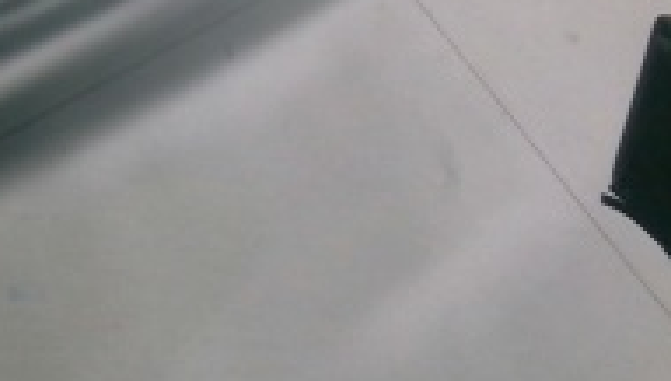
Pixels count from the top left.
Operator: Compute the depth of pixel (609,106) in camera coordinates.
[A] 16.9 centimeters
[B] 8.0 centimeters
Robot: [A] 16.9 centimeters
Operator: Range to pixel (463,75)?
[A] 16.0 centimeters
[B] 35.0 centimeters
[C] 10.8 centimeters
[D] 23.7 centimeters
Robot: [A] 16.0 centimeters
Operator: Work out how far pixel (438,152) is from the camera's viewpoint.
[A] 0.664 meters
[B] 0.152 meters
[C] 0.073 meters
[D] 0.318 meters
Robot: [B] 0.152 meters
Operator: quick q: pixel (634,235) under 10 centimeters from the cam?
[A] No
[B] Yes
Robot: [A] No
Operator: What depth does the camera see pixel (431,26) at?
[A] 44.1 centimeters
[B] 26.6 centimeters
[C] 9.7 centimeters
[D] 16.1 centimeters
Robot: [D] 16.1 centimeters
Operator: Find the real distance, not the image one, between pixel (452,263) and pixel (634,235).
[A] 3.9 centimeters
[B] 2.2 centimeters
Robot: [A] 3.9 centimeters
